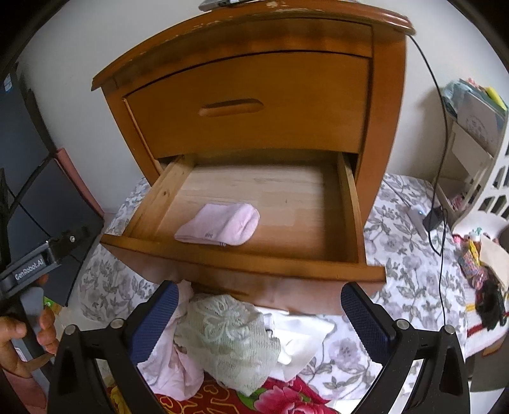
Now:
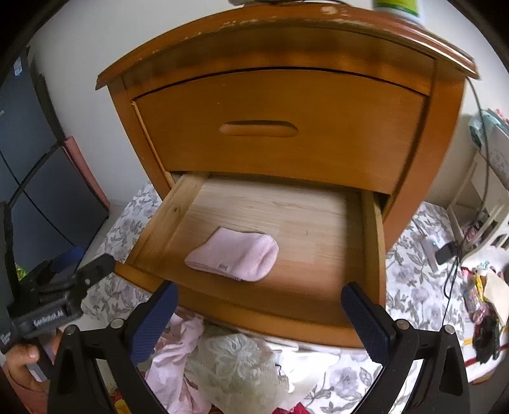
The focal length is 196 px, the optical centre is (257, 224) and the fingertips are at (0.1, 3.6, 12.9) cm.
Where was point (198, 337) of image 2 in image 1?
[187, 300]
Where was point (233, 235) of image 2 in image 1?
[218, 208]
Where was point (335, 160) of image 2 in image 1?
[298, 126]
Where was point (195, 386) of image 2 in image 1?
[184, 350]
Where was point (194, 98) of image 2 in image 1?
[175, 89]
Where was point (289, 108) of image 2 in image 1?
[253, 87]
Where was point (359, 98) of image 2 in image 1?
[311, 70]
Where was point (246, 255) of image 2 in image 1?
[229, 222]
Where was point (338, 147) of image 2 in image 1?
[299, 115]
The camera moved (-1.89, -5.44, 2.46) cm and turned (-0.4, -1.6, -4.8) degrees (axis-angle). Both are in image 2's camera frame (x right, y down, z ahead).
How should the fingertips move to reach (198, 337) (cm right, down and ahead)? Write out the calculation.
In image 1: (187, 300)
Lens distortion: too large to triangulate
Depth ≈ 22.0 cm
Right of the camera ≈ -7.9 cm
Down from the camera ≈ 15.0 cm
Offset = (right, down, depth) - fingertips = (-7.9, 15.0, 22.0) - (0.1, 3.6, 12.9) = (-8.0, 11.4, 9.1) cm
Would the fingertips close on that exact spot? no
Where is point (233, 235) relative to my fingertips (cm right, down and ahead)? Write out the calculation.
In image 1: (218, 208)
Lens distortion: small
With the camera's turn undone = (218, 208) rotated by (0.4, 1.6, 4.8) degrees = (225, 204)
Parallax in y = 204 - 235 = -31 px
Pixels from centre = 204 - 224 = -20 px
Depth = (focal length · move down - pixels from centre · move ahead) / parallax = (196 · (-5.44) - (-20) · 2.46) / (-31) = (-1066.24 - (-49.2)) / (-31) = -1017.04 / (-31) = 32.8 cm
Right of the camera = (x - centre x) · depth / focal length = (233 - 257) · 32.8 / 196 = -4.0 cm
Down from the camera = (y - centre y) · depth / focal length = (235 - 224) · 32.8 / 196 = 1.8 cm
Offset = (right, down, depth) - fingertips = (-4.0, 1.8, 32.8) - (0.1, 3.6, 12.9) = (-4.1, -1.8, 19.9) cm
Would the fingertips close on that exact spot? no
